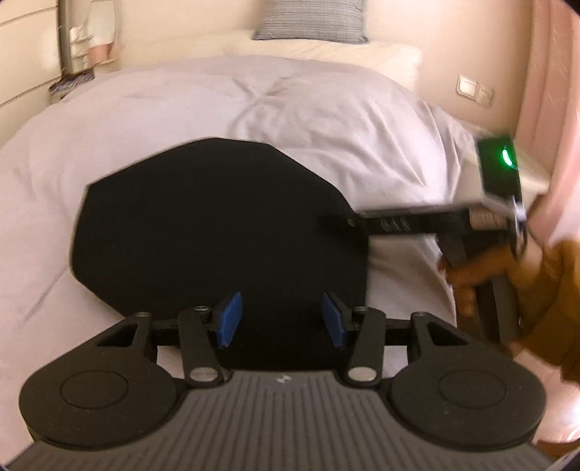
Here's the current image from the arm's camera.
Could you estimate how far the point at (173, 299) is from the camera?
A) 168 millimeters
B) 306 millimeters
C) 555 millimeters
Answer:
A) 168 millimeters
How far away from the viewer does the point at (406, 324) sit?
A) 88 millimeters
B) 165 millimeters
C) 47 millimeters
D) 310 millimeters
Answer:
A) 88 millimeters
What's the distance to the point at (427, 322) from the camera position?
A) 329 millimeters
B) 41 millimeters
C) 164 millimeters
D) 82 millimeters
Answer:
D) 82 millimeters
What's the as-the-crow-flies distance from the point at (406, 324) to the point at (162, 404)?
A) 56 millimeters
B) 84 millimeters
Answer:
B) 84 millimeters
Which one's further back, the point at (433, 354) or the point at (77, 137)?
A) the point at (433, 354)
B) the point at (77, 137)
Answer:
B) the point at (77, 137)
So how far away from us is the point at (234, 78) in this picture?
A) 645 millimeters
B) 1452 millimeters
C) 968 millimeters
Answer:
A) 645 millimeters
